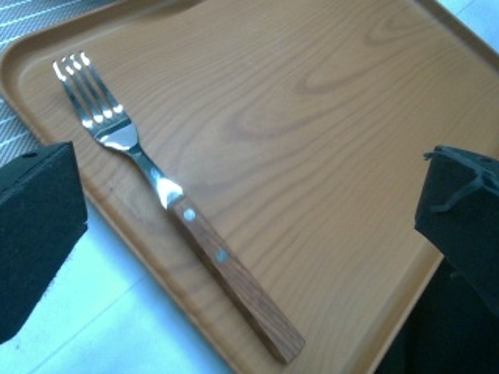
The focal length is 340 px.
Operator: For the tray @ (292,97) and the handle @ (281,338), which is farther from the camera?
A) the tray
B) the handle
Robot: A
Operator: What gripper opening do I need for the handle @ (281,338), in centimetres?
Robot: 1.6 cm
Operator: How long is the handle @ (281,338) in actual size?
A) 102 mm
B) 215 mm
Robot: A
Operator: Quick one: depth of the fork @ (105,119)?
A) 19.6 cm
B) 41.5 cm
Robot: A
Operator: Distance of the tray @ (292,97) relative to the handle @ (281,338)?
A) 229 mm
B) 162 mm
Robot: B
